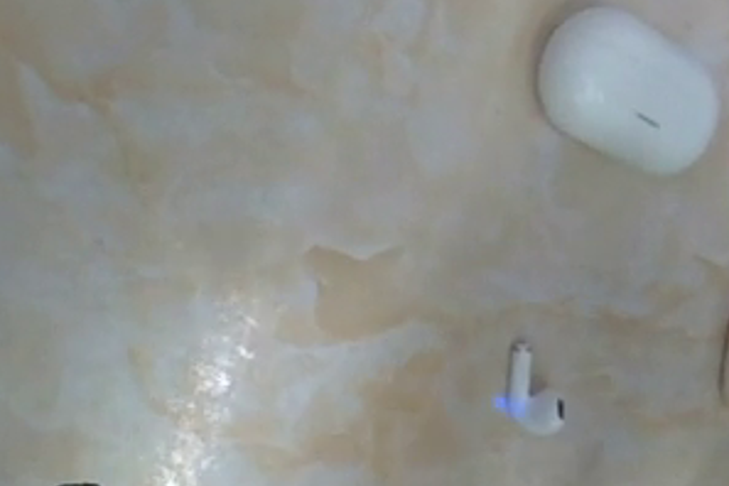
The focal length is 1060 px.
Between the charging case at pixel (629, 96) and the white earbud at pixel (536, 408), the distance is 10.3 centimetres.
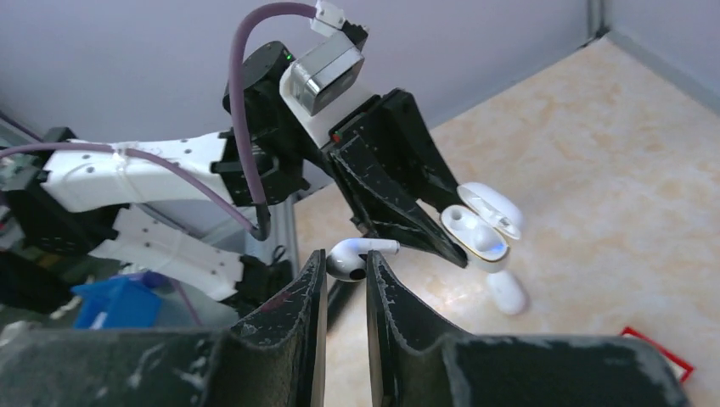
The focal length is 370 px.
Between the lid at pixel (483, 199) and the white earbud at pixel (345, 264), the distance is 12.4 centimetres.
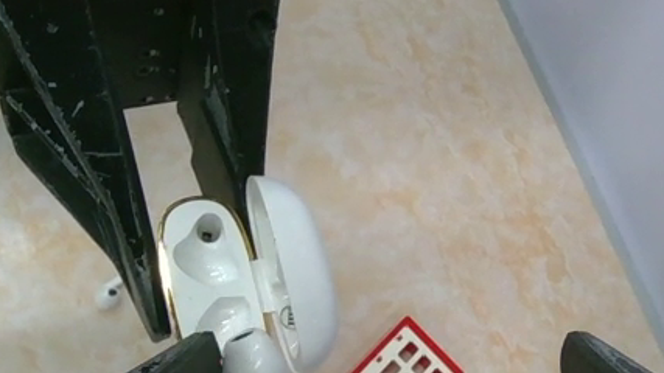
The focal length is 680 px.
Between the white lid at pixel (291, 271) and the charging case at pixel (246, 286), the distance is 2.0 centimetres.
